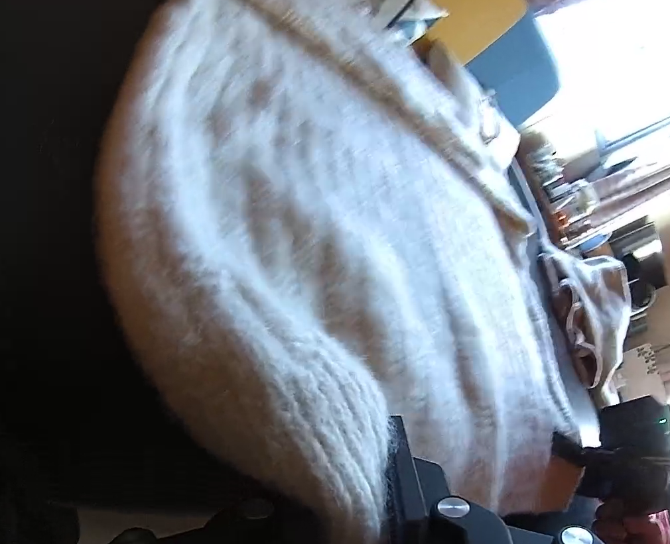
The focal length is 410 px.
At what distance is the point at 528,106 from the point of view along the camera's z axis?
48.07 inches

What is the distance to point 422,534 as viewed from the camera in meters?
0.071

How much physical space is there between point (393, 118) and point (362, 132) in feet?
0.239

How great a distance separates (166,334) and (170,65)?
0.128 meters

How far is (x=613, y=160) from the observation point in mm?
1694

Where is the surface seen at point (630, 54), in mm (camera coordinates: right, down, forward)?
(1229, -993, 1212)

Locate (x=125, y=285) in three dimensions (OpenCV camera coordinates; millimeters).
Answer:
(-55, 2, 96)

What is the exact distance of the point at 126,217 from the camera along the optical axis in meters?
0.104

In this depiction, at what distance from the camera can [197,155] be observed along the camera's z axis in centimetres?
14.9

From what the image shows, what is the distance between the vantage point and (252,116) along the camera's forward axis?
190 mm

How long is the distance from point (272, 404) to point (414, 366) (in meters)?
0.110

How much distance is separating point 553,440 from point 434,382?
0.191m

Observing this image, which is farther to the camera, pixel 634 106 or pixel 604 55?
pixel 634 106

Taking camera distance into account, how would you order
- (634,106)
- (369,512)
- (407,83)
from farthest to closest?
(634,106) → (407,83) → (369,512)

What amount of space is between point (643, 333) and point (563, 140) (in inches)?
70.78

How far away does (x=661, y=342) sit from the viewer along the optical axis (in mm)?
2293

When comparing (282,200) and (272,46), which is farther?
(272,46)

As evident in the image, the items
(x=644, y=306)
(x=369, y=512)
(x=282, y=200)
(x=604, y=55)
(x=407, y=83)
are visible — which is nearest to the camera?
(x=369, y=512)

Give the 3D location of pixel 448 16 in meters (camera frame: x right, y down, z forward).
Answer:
(0.296, -0.709, 0.920)

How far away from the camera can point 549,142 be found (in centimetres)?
163.1

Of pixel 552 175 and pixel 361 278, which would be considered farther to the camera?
pixel 552 175

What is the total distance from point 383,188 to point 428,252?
0.169 feet

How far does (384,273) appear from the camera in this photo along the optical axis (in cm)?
20.7
